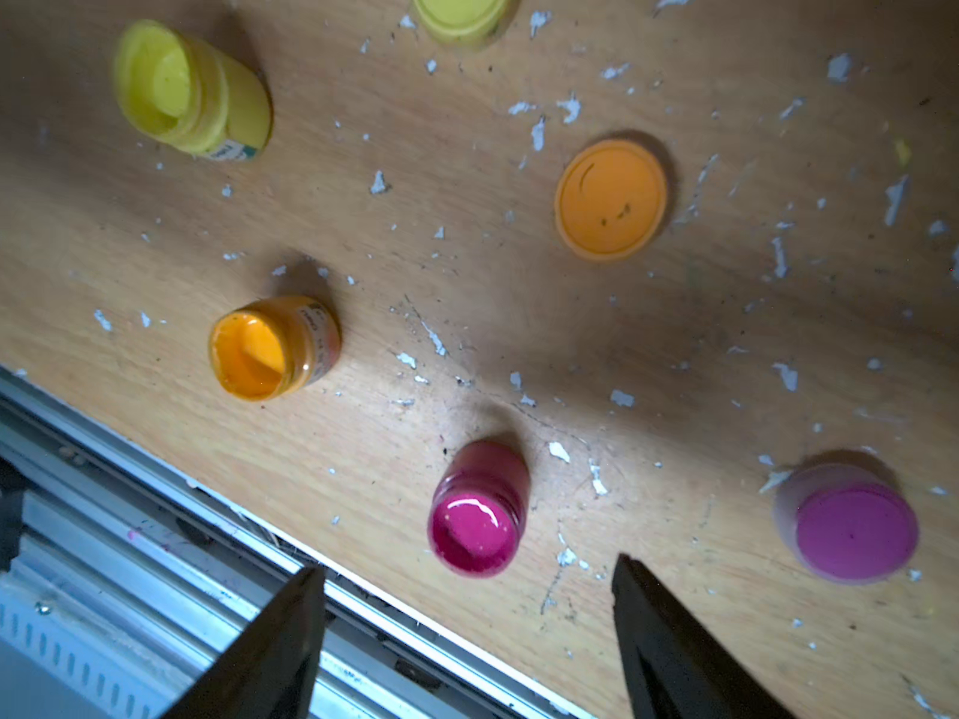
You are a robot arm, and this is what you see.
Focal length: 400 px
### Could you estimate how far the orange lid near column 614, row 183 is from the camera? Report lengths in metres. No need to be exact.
approximately 0.12 m

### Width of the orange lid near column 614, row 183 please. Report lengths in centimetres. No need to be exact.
approximately 3 cm

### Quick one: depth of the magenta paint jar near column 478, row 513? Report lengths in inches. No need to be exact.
approximately 5 in

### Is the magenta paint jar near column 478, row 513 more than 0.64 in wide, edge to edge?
yes

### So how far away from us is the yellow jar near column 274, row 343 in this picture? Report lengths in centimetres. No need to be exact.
approximately 14 cm

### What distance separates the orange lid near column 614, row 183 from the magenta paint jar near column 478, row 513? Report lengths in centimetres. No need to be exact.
approximately 10 cm

